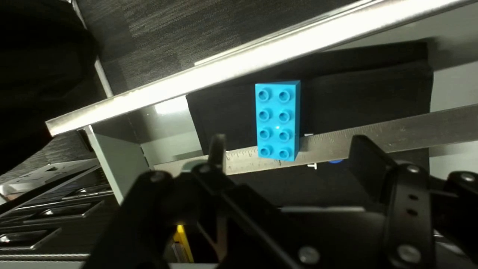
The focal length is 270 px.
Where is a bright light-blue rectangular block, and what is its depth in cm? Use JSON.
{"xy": [275, 121], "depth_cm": 22.6}
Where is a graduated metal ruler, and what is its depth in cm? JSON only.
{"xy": [422, 131], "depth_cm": 20.0}
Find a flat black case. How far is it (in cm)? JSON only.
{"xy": [358, 89], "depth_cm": 23.5}
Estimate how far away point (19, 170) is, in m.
2.052
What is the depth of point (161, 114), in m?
0.332
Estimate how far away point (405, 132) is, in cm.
20.5
